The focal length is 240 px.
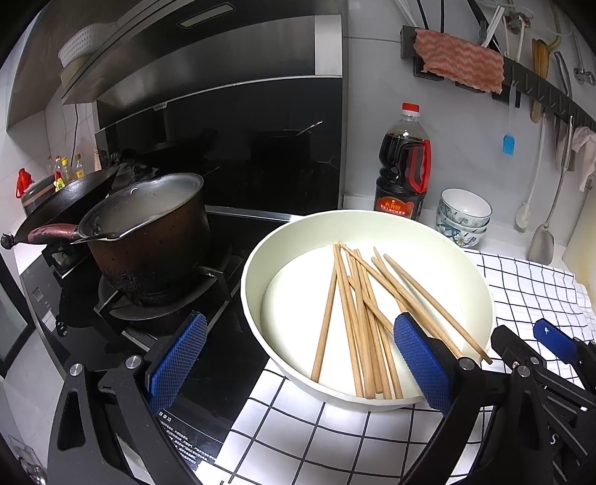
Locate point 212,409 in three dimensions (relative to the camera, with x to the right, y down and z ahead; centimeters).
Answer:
(-8.5, 16.3, 17.6)

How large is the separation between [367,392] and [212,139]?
530 mm

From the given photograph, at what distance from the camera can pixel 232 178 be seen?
0.50m

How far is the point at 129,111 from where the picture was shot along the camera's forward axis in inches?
18.77

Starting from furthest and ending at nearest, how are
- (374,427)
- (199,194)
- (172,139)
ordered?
(172,139), (199,194), (374,427)

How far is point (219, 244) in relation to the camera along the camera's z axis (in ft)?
1.07

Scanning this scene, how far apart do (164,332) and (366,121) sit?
0.52m

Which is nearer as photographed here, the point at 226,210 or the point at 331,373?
the point at 331,373

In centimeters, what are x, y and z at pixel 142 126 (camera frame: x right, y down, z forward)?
(-44.3, -33.0, 49.6)

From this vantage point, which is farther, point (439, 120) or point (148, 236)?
point (439, 120)

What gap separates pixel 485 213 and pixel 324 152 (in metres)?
0.34

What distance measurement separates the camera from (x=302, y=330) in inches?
9.69

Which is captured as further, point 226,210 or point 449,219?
point 226,210

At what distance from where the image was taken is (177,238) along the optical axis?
238 mm

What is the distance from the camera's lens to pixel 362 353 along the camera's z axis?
0.21m

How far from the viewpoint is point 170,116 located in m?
0.46

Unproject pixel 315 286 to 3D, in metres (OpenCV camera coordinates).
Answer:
(0.023, 0.057, 0.303)

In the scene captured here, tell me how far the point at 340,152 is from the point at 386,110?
14.8 centimetres

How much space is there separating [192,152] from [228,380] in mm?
501

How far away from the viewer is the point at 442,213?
38.9 centimetres

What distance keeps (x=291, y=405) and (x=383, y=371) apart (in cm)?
9.5

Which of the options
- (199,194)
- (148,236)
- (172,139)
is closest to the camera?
(148,236)

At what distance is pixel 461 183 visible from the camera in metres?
0.42
